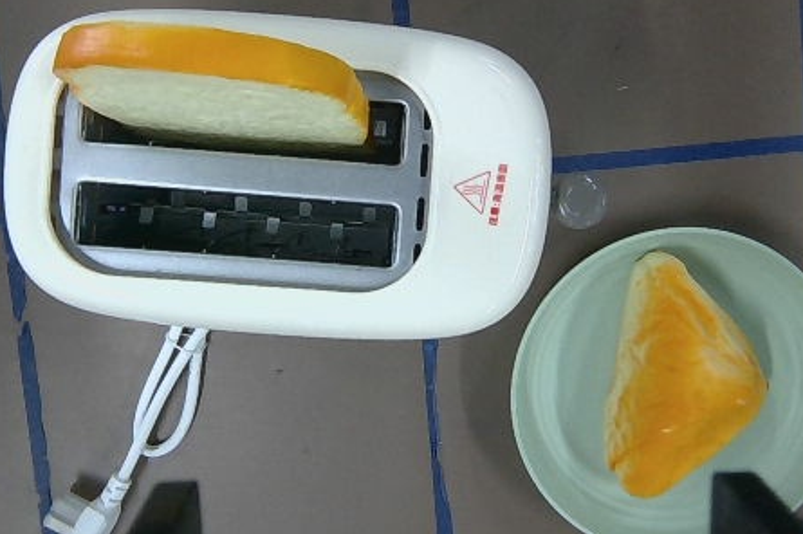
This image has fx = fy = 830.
<question>how much sideways and how much vertical for the gripper to target the toaster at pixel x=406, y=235</question>
<answer>0.5 cm to the left, 2.4 cm up</answer>
<question>How far is the toaster beyond where the jaws currently end, along the gripper axis?</question>
<answer>18.2 cm</answer>
